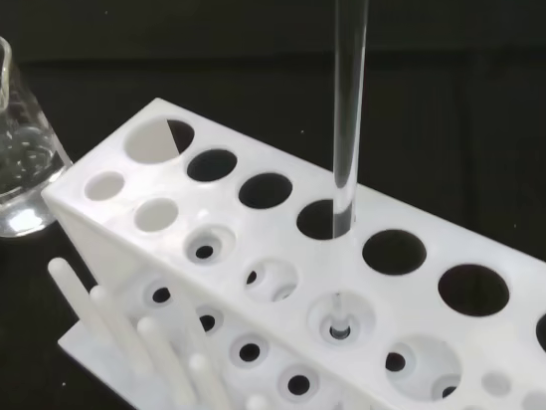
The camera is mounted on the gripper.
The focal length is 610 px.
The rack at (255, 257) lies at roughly 21.6 cm from the camera.
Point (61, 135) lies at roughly 42.0 cm from the camera.
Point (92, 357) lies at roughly 29.5 cm from the camera.
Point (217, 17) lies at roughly 49.4 cm from the camera.
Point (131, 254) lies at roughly 23.3 cm from the camera.
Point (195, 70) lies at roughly 44.9 cm from the camera.
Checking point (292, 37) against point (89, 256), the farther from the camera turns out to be point (292, 37).
